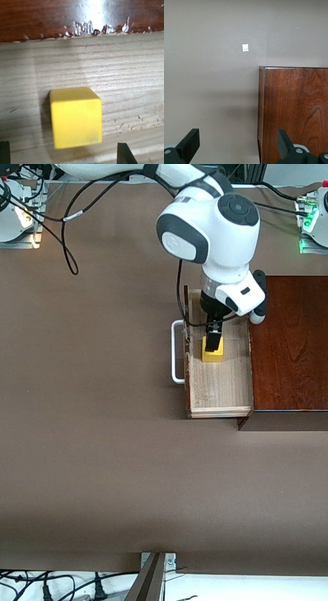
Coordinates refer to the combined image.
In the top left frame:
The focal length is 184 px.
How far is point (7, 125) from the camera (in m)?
0.22
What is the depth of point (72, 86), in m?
0.22
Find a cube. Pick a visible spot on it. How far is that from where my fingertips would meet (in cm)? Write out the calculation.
Where the fingertips would meet: pixel (65, 147), depth ≈ 16.4 cm
Cube: pixel (76, 117), depth ≈ 16.9 cm
Ahead = object depth − fingertip depth = 16.9 − 16.4 = 0.5 cm
Right of the fingertips ≈ 1.0 cm
Down from the fingertips ≈ -2.5 cm
Straight-line distance = √(ahead² + right² + down²) = √(0.5² + 1.0² + (-2.5)²) = 2.7 cm
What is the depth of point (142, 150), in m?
0.21
